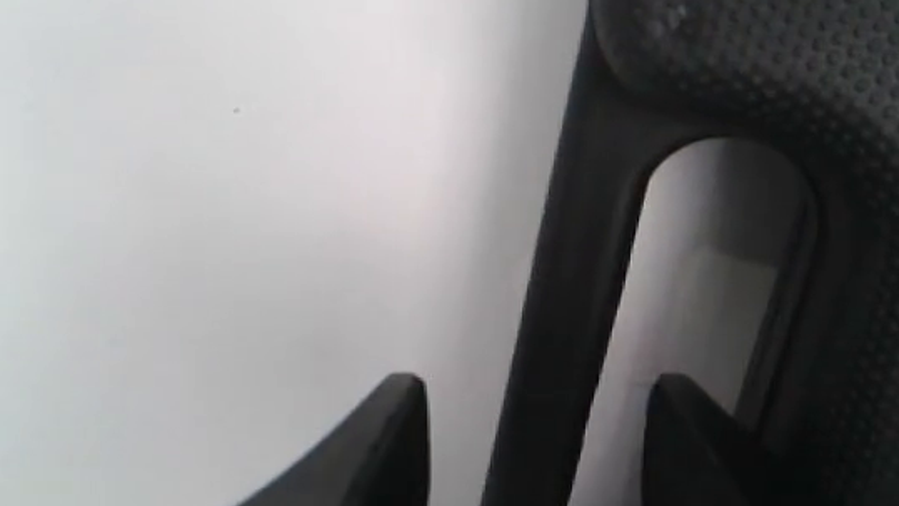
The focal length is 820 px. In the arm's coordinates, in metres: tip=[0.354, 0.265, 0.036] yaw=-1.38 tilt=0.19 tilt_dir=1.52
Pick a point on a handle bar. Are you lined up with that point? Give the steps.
Handle bar: at (561, 299)
Going straight down, the gripper lands at: (548, 434)
Error right in the picture ≈ 0.001 m
Error up in the picture ≈ 0.022 m
Picture right, in the arm's axes = (cos(yaw), sin(yaw)) = (cos(-1.38), sin(-1.38)) = (0.190, -0.982)
Picture up, in the arm's axes = (-sin(yaw), cos(yaw)) = (0.982, 0.190)
Move = error right · picture right + error up · picture up = 0.001 · (0.190, -0.982) + 0.022 · (0.982, 0.190) = (0.022, 0.003) m
New position = tip + move = (0.354, 0.265) + (0.022, 0.003) = (0.376, 0.268) m
Length of the move = √(0.022² + 0.003²) = 0.022 m
Lined up (within 0.02 m)? 0.022 ≥ 0.02, so no
